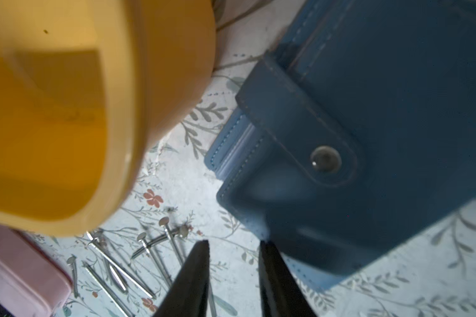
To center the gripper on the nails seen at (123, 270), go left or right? left
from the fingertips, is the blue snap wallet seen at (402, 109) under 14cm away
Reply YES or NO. YES
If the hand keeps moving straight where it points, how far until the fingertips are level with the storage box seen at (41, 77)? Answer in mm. 66mm
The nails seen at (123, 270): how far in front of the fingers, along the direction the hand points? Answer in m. 0.049m
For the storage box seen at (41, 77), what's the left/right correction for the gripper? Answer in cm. 12.1cm left
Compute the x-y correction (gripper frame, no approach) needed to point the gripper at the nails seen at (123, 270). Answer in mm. 98mm left, then 93mm down
